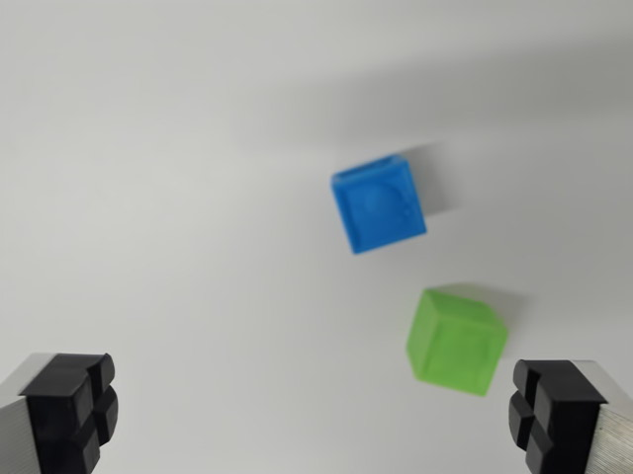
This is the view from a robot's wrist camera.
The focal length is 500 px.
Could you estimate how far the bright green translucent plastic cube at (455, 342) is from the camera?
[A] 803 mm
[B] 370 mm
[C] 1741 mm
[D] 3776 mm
B
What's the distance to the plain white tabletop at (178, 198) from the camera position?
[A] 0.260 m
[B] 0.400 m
B
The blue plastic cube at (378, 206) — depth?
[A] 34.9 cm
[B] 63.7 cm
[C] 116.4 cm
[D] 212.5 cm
A
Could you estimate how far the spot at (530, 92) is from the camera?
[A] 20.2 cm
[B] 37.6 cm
B
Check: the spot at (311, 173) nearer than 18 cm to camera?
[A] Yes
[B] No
B
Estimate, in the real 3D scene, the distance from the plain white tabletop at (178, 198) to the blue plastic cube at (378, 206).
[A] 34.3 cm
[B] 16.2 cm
B
